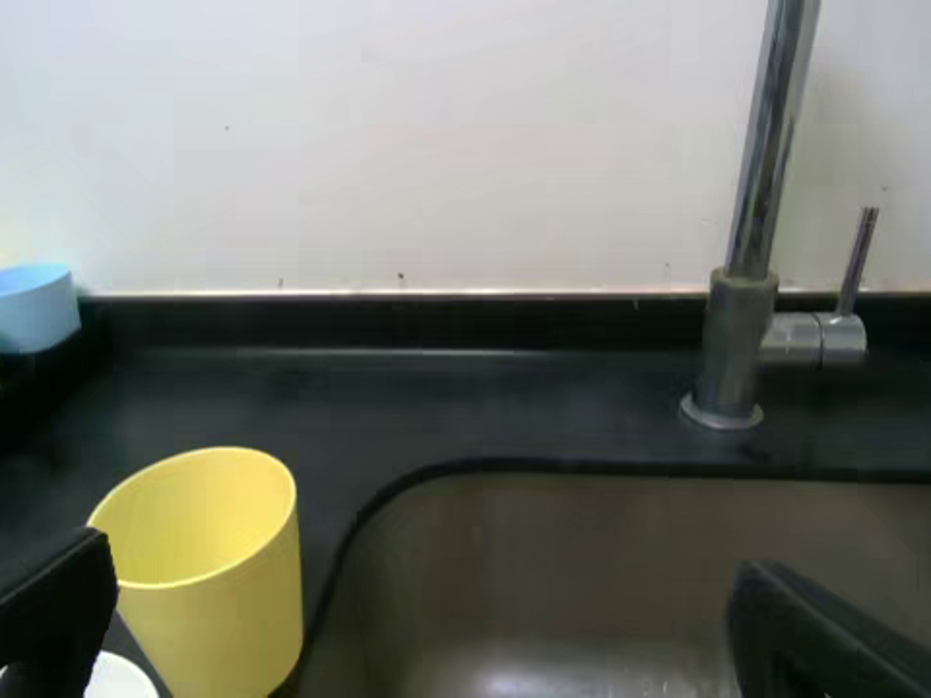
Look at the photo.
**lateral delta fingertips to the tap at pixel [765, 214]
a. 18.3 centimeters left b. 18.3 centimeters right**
b. 18.3 centimeters right

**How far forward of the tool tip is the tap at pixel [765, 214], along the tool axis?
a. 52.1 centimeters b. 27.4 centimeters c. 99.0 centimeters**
b. 27.4 centimeters

